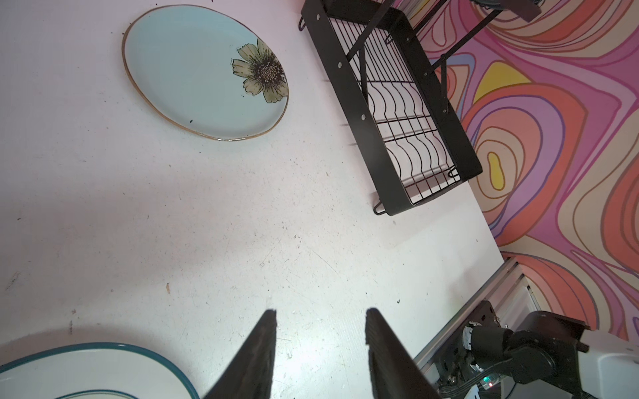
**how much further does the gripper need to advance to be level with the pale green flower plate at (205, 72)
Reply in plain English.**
The remaining forward travel before the fingers are even with the pale green flower plate at (205, 72) is 28.8 cm.

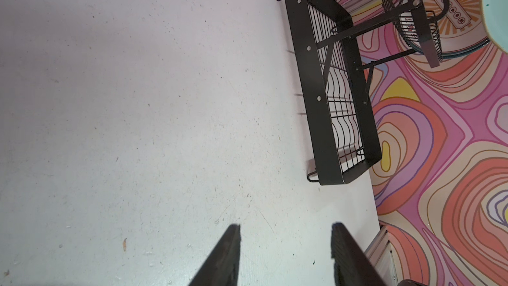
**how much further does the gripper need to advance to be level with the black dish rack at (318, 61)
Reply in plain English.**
The remaining forward travel before the fingers are even with the black dish rack at (318, 61) is 34.2 cm.

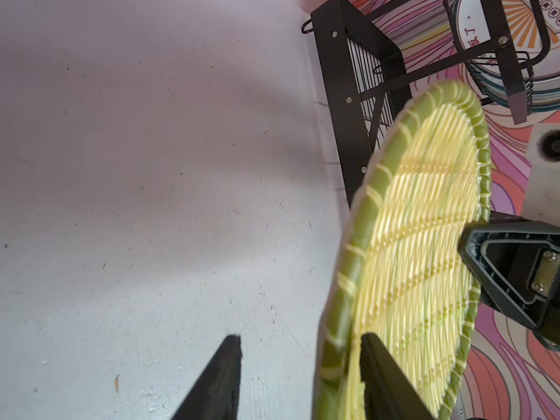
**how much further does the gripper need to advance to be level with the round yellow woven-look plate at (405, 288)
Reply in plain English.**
The remaining forward travel before the fingers are even with the round yellow woven-look plate at (405, 288) is 4.1 cm.

